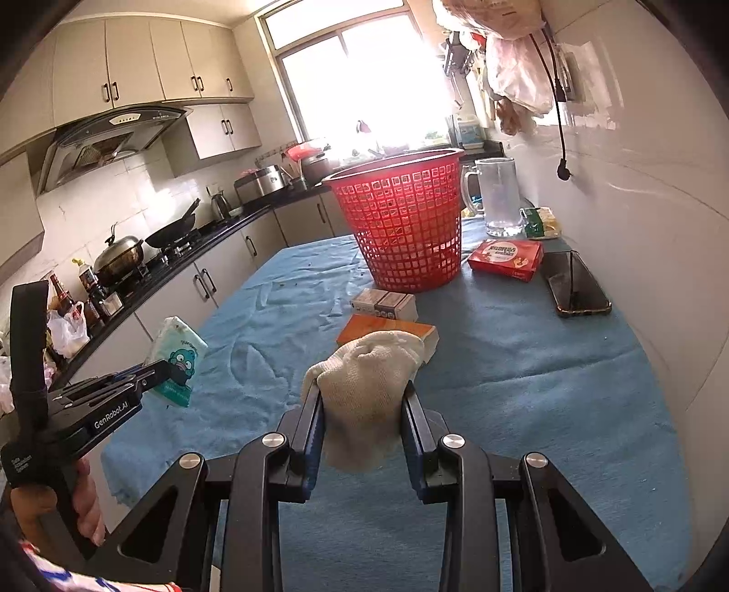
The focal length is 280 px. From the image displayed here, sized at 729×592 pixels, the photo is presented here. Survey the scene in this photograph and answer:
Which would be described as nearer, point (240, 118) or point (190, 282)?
point (190, 282)

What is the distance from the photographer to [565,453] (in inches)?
5.85

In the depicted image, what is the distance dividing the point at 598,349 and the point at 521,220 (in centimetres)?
34.8

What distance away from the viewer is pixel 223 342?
0.430m

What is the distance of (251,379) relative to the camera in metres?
0.331

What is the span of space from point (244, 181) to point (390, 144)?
1039 millimetres

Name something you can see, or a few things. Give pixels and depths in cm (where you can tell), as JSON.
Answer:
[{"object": "orange box", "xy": [386, 324]}, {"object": "glass mug", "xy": [497, 196]}, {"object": "basket", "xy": [401, 223], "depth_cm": 32.5}]

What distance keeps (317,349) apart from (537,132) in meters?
0.905

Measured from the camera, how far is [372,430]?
3.99 inches

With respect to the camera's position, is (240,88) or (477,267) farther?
(240,88)

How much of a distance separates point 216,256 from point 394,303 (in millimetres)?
1206

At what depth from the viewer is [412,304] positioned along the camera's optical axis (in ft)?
1.082

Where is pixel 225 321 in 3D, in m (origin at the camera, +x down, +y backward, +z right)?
(0.012, -0.496, -0.258)

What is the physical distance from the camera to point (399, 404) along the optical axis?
10.1cm

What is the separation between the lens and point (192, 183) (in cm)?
159.0

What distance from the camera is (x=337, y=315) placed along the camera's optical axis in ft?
1.318

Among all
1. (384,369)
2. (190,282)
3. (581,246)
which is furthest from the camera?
(190,282)

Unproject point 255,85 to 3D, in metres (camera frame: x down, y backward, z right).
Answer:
(-1.845, -1.572, -0.837)
